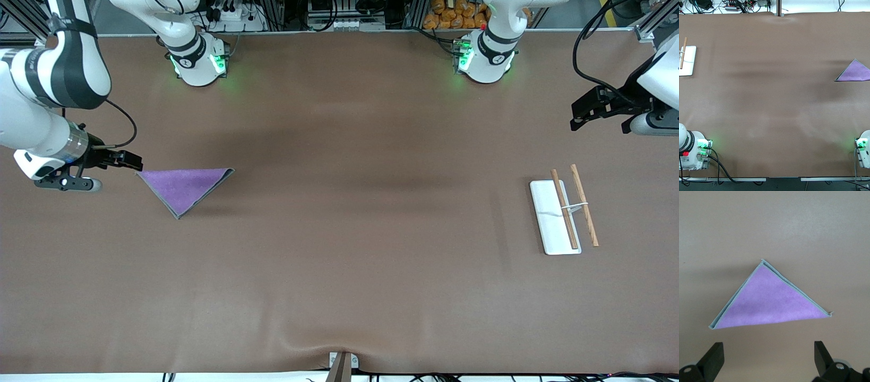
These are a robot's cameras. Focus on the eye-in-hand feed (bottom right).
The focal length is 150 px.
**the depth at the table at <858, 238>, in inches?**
14.0 in.

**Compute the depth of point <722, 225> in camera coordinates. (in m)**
0.360 m.

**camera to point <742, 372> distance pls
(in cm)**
46.8 cm.

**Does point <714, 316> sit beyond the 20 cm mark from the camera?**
Yep.

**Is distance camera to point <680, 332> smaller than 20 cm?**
Nope.

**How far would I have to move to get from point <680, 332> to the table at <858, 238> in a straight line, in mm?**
531 mm.

